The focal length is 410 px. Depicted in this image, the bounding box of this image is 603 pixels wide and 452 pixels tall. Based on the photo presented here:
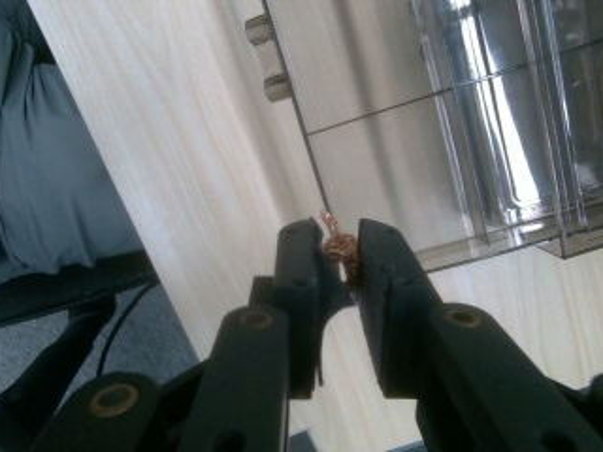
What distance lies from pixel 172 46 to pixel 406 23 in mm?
142

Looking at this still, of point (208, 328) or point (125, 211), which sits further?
point (125, 211)

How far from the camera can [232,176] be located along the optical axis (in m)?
0.264

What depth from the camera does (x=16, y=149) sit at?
0.991 ft

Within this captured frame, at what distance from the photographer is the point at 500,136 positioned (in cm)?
25.9

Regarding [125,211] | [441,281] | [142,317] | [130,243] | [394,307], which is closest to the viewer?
[394,307]

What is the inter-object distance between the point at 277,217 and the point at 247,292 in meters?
0.057

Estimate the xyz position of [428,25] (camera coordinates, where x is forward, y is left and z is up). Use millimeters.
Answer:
(245, -76, 120)

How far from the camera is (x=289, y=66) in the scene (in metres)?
0.250

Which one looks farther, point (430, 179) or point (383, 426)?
point (383, 426)

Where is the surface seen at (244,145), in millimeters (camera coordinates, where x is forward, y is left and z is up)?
(260, 37, 51)

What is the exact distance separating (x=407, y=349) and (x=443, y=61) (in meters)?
0.223

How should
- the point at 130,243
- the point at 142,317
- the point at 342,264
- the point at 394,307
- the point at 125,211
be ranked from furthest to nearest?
the point at 142,317, the point at 130,243, the point at 125,211, the point at 342,264, the point at 394,307

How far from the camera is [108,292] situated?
45.4 centimetres

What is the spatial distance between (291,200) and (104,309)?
409 mm

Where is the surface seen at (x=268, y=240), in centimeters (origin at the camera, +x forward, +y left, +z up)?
(27.4, 2.2, -0.9)

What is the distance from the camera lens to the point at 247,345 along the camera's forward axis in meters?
0.064

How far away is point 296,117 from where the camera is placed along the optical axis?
25.4 centimetres

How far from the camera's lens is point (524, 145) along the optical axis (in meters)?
0.258

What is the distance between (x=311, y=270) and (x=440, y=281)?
0.728ft

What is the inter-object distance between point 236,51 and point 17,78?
19.5cm

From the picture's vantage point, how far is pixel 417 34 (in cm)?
24.7

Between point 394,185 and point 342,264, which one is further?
point 394,185
